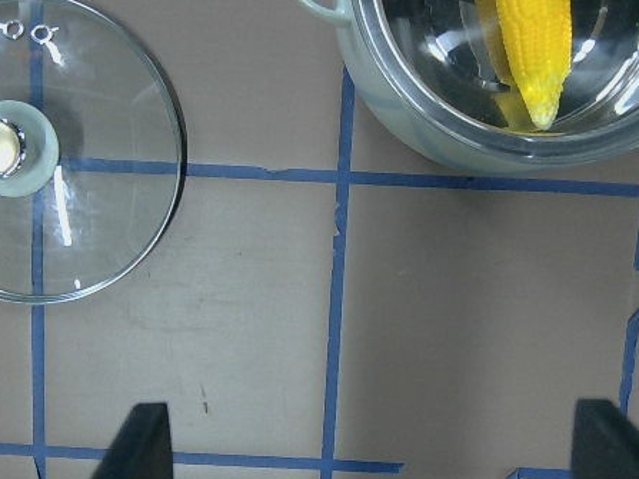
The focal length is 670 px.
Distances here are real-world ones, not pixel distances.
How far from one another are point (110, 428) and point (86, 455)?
3.2 centimetres

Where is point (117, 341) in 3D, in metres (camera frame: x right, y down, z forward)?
(-0.162, 0.082, 0.535)

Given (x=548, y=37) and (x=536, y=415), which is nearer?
(x=548, y=37)

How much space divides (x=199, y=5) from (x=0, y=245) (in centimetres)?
24.4

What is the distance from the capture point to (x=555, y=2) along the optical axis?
0.423 metres

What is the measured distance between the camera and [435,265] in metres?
0.526

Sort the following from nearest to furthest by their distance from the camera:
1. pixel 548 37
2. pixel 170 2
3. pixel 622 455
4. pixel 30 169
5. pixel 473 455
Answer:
pixel 622 455, pixel 548 37, pixel 30 169, pixel 170 2, pixel 473 455

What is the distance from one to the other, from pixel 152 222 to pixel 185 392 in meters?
0.140

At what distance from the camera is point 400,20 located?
45.2 centimetres

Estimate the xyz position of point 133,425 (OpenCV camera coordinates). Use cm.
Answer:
(-3.6, 3.6, 12.9)

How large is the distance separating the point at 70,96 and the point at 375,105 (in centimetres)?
23.8

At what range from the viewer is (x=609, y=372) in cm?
53.3

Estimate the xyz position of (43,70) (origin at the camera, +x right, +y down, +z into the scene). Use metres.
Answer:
(-0.211, -0.129, 0.515)

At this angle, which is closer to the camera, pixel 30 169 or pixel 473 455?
pixel 30 169

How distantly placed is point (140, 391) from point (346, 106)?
28.0 centimetres

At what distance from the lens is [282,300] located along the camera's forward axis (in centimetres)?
53.0

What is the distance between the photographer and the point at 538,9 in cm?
42.3

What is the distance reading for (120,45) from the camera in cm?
51.2

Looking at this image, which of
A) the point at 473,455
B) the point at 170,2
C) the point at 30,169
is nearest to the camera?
the point at 30,169

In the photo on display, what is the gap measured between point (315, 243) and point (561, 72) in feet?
0.705

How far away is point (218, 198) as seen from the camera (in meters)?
0.523

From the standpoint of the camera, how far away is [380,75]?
39.2cm

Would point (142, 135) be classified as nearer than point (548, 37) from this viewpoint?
No
